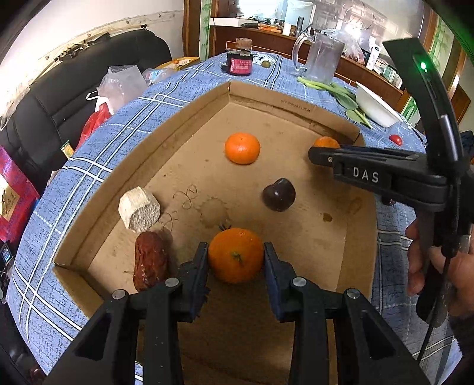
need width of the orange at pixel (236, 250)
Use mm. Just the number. 33
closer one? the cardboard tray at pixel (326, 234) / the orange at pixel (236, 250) orange
